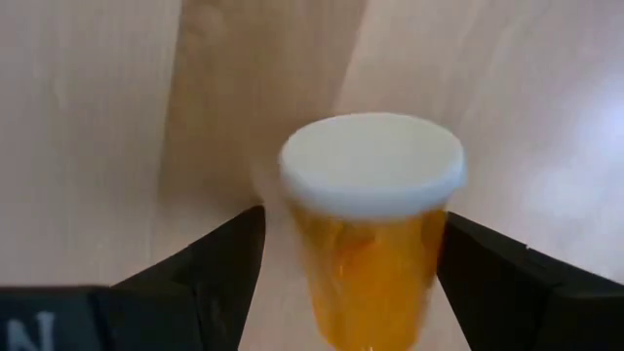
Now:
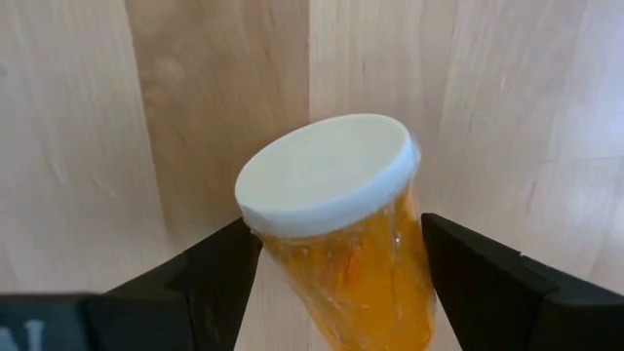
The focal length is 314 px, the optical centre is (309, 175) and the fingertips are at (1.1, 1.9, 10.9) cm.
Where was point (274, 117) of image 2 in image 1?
[303, 100]
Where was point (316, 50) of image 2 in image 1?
[361, 48]
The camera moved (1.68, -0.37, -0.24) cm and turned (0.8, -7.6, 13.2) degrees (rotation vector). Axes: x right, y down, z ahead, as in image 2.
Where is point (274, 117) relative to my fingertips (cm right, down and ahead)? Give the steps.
Same point in image 1: (303, 100)
Lens distortion: small
With the camera's turn undone = (303, 100) rotated by (-0.8, 7.6, -13.2) degrees = (328, 103)
Disparity in x = 328 − 274 = 54 px
Pixels from centre = 328 − 309 = 19 px
Depth = (focal length × move right − pixels from centre × move ahead) ÷ disparity = (314 × 1.68 − 19 × (-0.24)) ÷ 54 = (527.52 − (-4.56)) ÷ 54 = 532.08 ÷ 54 = 9.9 cm
Right of the camera = (x − centre x) × depth ÷ focal length = (274 − 309) × 9.9 ÷ 314 = -1.1 cm
Down from the camera = (y − centre y) × depth ÷ focal length = (117 − 175) × 9.9 ÷ 314 = -1.8 cm
From the fingertips = (right, down, depth) − fingertips = (-1.1, -1.8, 9.9) − (1.1, 1.9, 10.9) = (-2.2, -3.7, -1.0) cm
Between the fingers? no
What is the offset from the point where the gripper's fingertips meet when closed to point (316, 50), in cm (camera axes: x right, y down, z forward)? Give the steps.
Same point in image 1: (361, 48)
Lens distortion: small
With the camera's turn undone = (361, 48) rotated by (-0.8, 7.6, -13.2) degrees = (373, 36)
Disparity in x = 373 − 316 = 57 px
Pixels from centre = 373 − 309 = 64 px
Depth = (focal length × move right − pixels from centre × move ahead) ÷ disparity = (314 × 1.68 − 64 × (-0.24)) ÷ 57 = (527.52 − (-15.36)) ÷ 57 = 542.88 ÷ 57 = 9.5 cm
Right of the camera = (x − centre x) × depth ÷ focal length = (316 − 309) × 9.5 ÷ 314 = 0.2 cm
Down from the camera = (y − centre y) × depth ÷ focal length = (50 − 175) × 9.5 ÷ 314 = -3.8 cm
From the fingertips = (right, down, depth) − fingertips = (0.2, -3.8, 9.5) − (1.1, 1.9, 10.9) = (-0.9, -5.7, -1.4) cm
Between the fingers? no
